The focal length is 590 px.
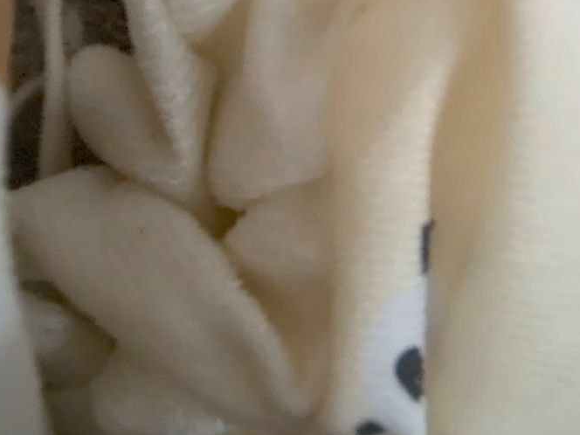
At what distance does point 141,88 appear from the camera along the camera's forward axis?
8.9 centimetres

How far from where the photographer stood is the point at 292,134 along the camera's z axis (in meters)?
0.08

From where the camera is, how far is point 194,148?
85 mm

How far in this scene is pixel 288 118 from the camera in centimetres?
7.6

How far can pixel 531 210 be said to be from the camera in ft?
0.26

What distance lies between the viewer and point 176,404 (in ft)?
0.29
